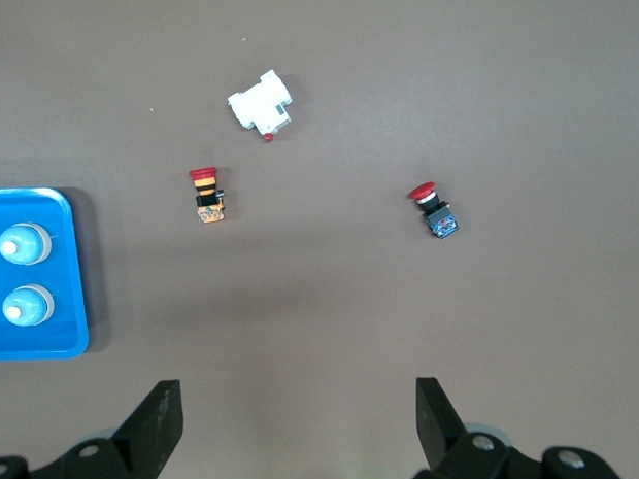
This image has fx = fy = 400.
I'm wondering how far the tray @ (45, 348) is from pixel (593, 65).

91.5 cm.

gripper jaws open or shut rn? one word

Open

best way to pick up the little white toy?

Close the jaws gently around its main body and lift straight up, avoiding the small protruding parts.

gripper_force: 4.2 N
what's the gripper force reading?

The gripper force reads 4.2 N.

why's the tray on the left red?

It isn't red, the tray on the left is blue.

